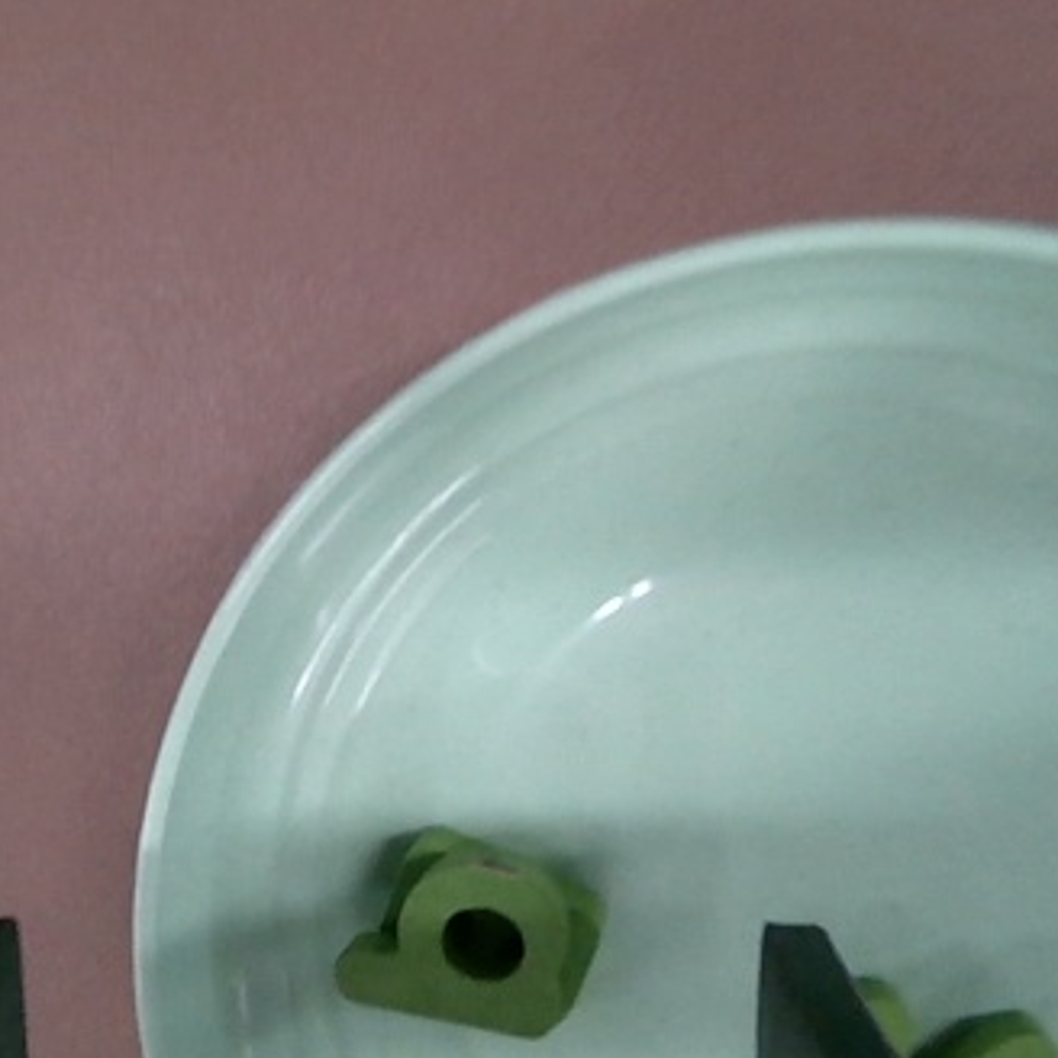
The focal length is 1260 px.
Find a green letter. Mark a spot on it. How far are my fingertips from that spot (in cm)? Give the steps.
Where the fingertips would meet: pixel (389, 992), depth ~ 16.4 cm
Green letter: pixel (475, 933), depth ~ 18.0 cm
Forward = object depth - fingertip depth = 18.0 - 16.4 = 1.6 cm
Right of the fingertips ~ 1.1 cm
Down from the fingertips ~ -0.3 cm
Distance = sqrt(forward**2 + right**2 + down**2) = sqrt(1.6**2 + 1.1**2 + (-0.3)**2) = 2.0 cm
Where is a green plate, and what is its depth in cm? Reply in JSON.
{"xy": [978, 540], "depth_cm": 17.5}
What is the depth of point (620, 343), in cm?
16.7
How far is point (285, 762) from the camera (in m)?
0.183
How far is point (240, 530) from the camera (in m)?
0.197
